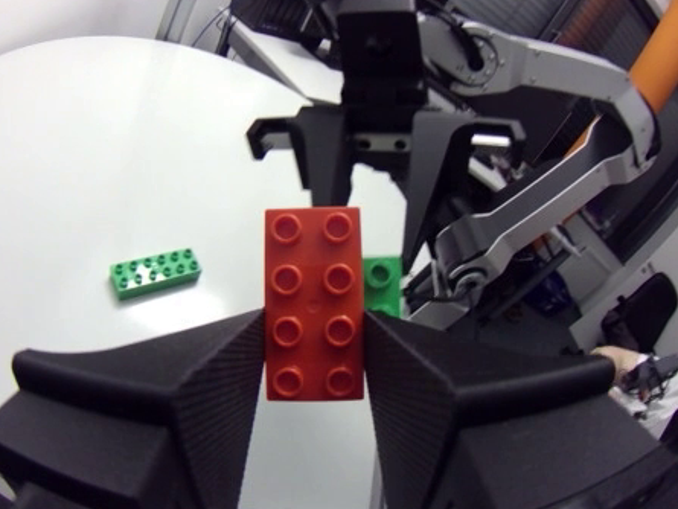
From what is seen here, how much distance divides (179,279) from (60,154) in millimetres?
254

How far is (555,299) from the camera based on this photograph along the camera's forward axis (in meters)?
2.344

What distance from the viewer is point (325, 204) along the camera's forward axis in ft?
0.480

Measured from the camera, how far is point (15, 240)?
243mm

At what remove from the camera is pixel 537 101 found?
5.079ft

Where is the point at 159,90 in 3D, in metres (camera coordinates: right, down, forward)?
(-0.337, -0.305, 0.536)

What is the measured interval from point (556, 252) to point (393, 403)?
2.010m

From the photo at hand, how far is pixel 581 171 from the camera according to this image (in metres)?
0.350

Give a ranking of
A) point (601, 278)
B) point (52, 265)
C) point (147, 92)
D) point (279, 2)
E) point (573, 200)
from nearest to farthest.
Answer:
1. point (52, 265)
2. point (573, 200)
3. point (147, 92)
4. point (279, 2)
5. point (601, 278)

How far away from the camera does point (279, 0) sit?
0.984 m

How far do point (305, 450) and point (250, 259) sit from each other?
0.765ft

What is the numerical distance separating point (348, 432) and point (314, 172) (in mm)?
291

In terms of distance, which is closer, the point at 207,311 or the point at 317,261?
the point at 317,261

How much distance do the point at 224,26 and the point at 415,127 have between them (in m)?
1.355

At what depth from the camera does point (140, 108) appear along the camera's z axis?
0.475 m

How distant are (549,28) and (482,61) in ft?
9.193

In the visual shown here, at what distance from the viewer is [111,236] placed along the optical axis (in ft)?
1.054

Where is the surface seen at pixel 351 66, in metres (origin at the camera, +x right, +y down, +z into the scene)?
(0.008, -0.103, 0.172)

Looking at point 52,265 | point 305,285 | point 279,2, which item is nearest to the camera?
point 305,285

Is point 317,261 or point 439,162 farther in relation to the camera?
point 439,162

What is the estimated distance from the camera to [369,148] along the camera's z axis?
0.621 ft

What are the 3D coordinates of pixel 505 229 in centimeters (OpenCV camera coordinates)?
(20.1, -2.7, 38.3)

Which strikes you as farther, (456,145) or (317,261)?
(456,145)
